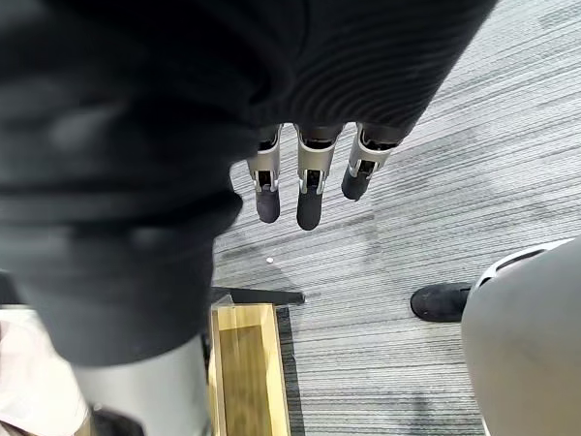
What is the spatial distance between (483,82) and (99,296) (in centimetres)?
69.0

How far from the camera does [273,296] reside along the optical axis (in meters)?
0.528

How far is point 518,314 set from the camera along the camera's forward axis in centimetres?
14.7

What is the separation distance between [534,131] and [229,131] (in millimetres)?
629

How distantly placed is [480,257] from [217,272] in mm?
576

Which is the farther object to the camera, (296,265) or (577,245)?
(296,265)

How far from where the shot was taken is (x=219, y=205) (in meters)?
0.057

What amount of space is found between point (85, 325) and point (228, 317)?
0.497 m

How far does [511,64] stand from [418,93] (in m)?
0.641

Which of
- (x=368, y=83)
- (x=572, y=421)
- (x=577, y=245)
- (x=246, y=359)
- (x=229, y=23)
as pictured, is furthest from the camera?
(x=246, y=359)

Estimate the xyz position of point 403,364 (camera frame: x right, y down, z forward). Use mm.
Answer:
(203, 265, 517)

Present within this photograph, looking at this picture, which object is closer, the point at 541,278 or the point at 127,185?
the point at 127,185

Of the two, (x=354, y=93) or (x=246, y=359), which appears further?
(x=246, y=359)

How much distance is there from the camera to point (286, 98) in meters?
0.067

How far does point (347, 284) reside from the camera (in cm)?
59.0

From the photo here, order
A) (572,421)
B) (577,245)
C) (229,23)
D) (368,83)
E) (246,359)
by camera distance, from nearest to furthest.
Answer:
1. (229,23)
2. (368,83)
3. (572,421)
4. (577,245)
5. (246,359)

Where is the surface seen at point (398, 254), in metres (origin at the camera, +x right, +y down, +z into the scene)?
(0.205, 0.070, 0.558)

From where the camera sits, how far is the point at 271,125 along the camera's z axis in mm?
80

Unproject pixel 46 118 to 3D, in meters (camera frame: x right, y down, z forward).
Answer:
(-0.030, -0.012, 0.036)

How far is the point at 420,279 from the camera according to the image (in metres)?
0.533

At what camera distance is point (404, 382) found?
0.510 meters

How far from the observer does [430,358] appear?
1.641 feet

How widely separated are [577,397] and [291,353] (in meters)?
0.562
